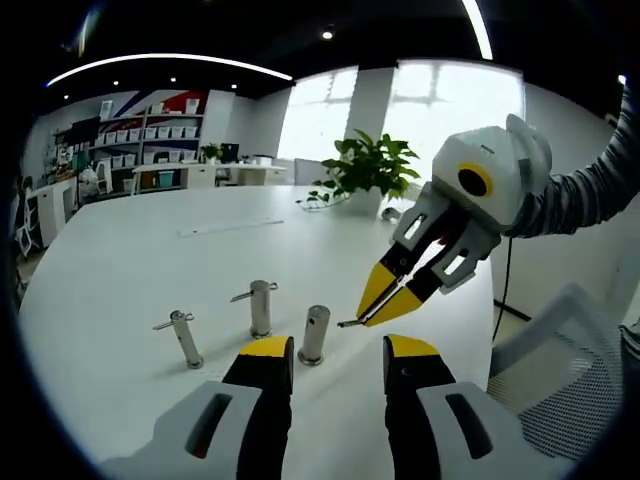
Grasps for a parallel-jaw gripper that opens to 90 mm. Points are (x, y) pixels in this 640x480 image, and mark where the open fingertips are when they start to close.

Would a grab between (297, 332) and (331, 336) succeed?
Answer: Yes

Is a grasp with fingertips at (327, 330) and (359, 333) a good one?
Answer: No

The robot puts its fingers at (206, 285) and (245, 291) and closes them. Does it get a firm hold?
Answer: No

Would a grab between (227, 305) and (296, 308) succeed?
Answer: Yes

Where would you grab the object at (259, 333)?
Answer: [[244, 305], [273, 316]]

